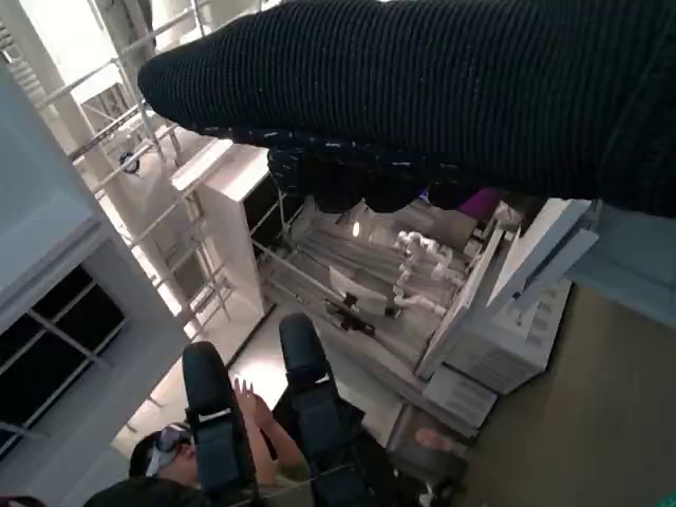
**distance from camera to pixel (x=51, y=252)? Report lengths in centimetres. Round it. Don't use digits.**
Two hundred two centimetres.

**For this image, determine the depth of pixel (x=149, y=188). Report lengths in centimetres. Round it. Don't use digits.**
Three hundred four centimetres.

**In this picture, how far from the camera is pixel (x=240, y=188)? Report lengths in centimetres. Round it. Don't use digits.**
Three hundred thirty-three centimetres.

**What's the range from the camera to pixel (x=429, y=372)? Report lengths in centimetres. Round it. Don't use digits.**
Three hundred eighty-three centimetres.

**Let me know the depth of pixel (x=619, y=326). Report lengths in centimetres. Round it. Don't use digits.**
Two hundred twenty-five centimetres.

**Not the pixel distance, the real one: how far is pixel (x=149, y=188) from pixel (x=365, y=313)? Report lengths in centimetres. Round it. Don't use digits.**
Two hundred sixteen centimetres.

